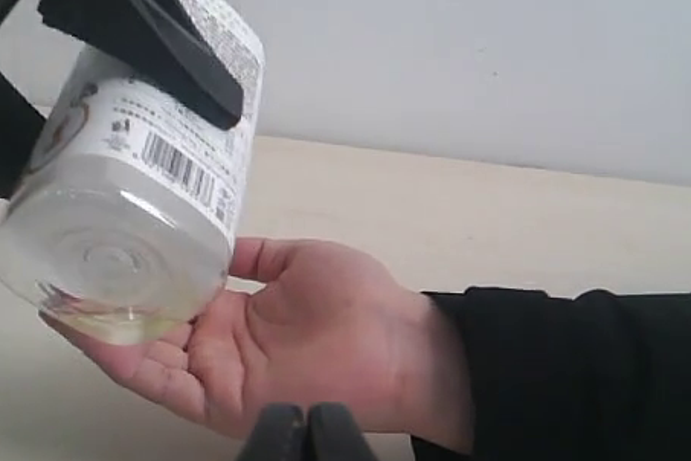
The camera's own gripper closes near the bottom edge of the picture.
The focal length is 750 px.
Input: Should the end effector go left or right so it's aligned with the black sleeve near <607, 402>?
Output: It's right for the black sleeve near <607, 402>.
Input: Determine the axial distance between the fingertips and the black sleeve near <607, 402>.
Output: 126 mm or so.
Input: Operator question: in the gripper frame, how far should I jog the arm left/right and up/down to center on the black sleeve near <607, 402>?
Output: You'd move 106 mm right and 68 mm down.
